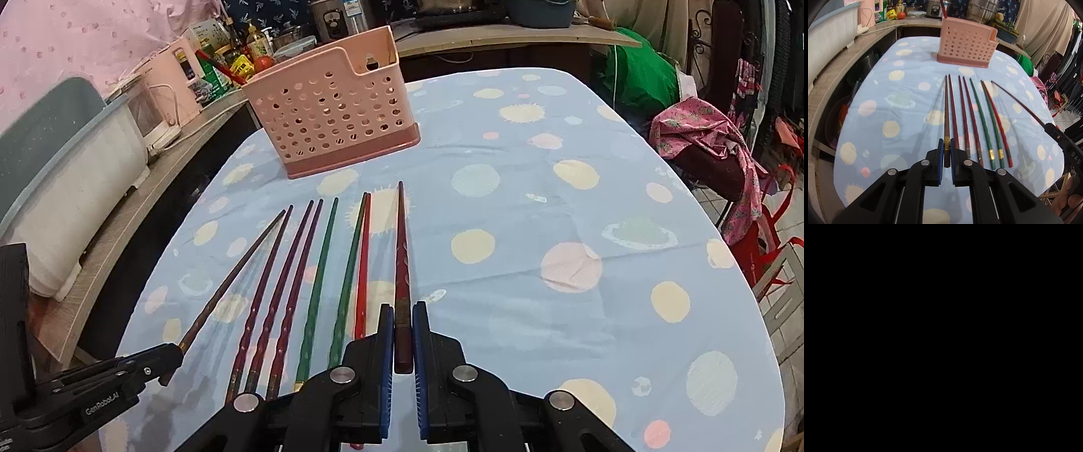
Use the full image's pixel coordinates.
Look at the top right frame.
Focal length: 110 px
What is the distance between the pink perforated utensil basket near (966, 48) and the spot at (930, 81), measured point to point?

approx. 15.1 centimetres

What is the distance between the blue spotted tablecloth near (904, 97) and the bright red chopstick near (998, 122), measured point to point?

approx. 21.4 centimetres

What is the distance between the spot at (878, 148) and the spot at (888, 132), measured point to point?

approx. 3.6 centimetres

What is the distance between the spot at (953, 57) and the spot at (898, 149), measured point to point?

approx. 29.4 centimetres

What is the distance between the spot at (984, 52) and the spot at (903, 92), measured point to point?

approx. 27.2 centimetres

